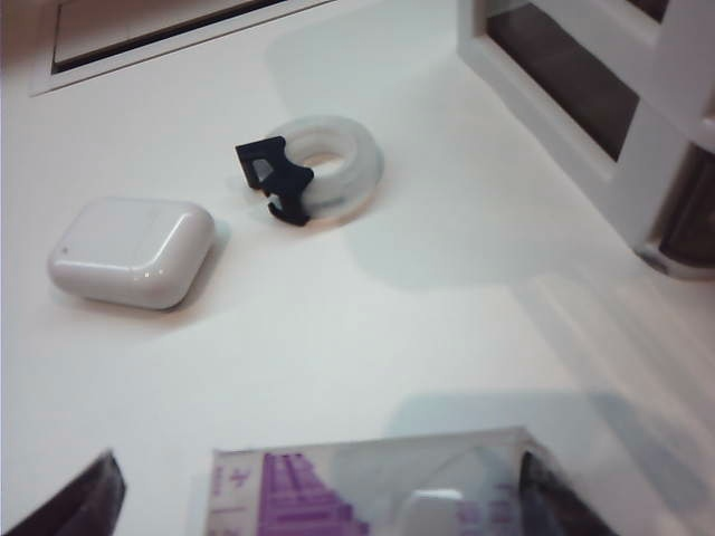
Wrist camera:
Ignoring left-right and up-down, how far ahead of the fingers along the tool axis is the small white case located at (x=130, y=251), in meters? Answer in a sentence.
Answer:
The gripper's remaining advance to be level with the small white case located at (x=130, y=251) is 0.094 m.
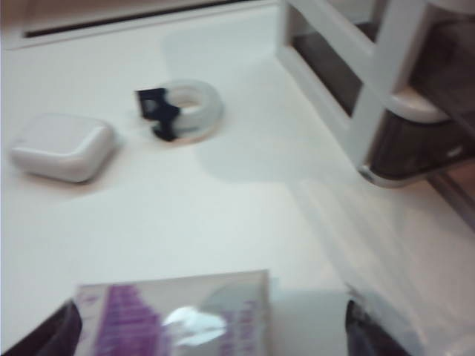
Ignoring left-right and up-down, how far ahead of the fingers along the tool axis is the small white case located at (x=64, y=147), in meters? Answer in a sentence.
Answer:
The gripper's remaining advance to be level with the small white case located at (x=64, y=147) is 0.112 m.
